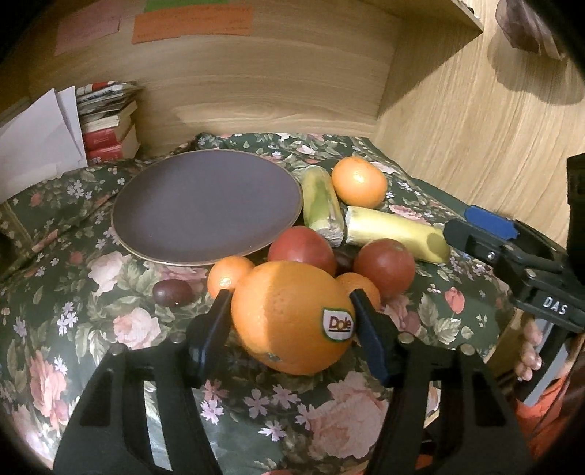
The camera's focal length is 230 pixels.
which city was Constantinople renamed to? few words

Istanbul

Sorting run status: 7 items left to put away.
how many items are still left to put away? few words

7 items

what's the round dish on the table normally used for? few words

serving or holding food

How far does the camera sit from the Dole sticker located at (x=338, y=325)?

~3.4 in

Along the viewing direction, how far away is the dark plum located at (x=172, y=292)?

~5.0 in

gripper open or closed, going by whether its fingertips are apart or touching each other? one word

Open

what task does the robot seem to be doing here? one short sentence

It seems to be picking up an orange from the table.

